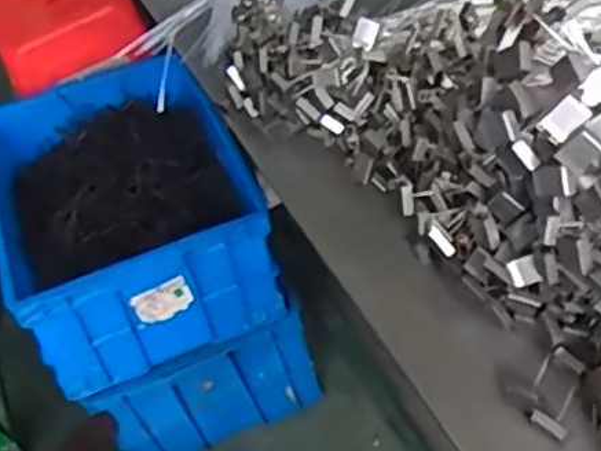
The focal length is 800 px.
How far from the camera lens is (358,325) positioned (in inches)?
67.71

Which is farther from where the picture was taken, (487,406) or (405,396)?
(405,396)

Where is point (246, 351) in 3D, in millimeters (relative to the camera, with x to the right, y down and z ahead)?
(-98, 229, 1455)

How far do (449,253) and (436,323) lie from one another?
79mm

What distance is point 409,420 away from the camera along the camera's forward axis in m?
1.644

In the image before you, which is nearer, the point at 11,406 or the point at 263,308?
the point at 263,308

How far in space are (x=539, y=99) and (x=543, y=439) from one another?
0.305 m

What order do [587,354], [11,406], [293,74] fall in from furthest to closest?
[11,406] > [293,74] > [587,354]

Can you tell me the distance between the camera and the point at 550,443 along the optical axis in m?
0.718

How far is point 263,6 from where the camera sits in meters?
1.178

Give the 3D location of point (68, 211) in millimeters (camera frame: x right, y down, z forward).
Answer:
(-410, -25, 1411)

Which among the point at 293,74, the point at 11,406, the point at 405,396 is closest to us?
the point at 293,74

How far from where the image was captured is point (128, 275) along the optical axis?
122.4cm

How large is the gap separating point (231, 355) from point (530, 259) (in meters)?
0.810

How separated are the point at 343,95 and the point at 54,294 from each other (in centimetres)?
54.6

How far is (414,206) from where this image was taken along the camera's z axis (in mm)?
836

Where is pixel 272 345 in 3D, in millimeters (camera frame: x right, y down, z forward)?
(-51, 222, 1473)

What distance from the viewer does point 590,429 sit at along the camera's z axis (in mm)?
713

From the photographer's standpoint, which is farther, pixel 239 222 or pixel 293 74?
pixel 239 222

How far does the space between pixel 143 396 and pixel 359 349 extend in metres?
0.489

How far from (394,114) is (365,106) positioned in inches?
1.40

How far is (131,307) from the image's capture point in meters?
1.262

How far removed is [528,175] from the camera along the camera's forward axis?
683 mm
